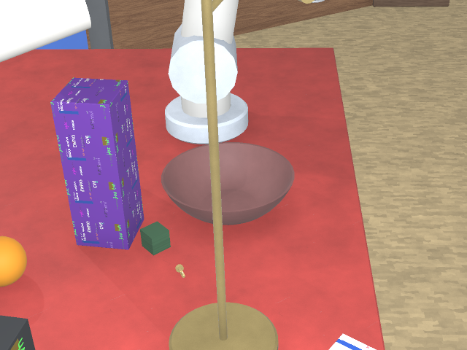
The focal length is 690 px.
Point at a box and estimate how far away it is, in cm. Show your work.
Pixel: (99, 161)
Endpoints: (87, 78), (107, 247)
Span in pixels = √((107 - 87)² + (247 - 78)²) = 170 px
True span ≈ 21.5 cm
Depth = focal length · true span / span in pixels = 690 · 21.5 / 170 = 87.3 cm
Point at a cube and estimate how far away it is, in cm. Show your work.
Pixel: (155, 238)
Endpoints: (148, 225), (161, 251)
Span in pixels = √((161 - 148)² + (251 - 225)²) = 29 px
True span ≈ 3.7 cm
Depth = focal length · true span / span in pixels = 690 · 3.7 / 29 = 88.0 cm
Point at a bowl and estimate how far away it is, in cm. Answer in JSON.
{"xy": [239, 181], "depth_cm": 100.0}
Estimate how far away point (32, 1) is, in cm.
52.8
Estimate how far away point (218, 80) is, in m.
1.07
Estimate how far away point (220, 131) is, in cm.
110.4
